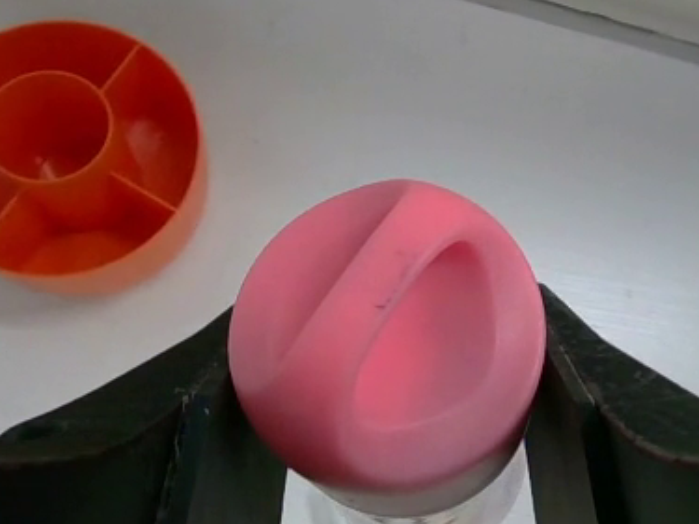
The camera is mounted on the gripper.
3D dist the pink-capped tube located at 388,353 to point 573,217: 0.478 metres
nearer of the pink-capped tube located at 388,353 and point 237,258: the pink-capped tube located at 388,353
distance to the orange tub located at 53,157 minus distance to point 122,444: 0.370 metres
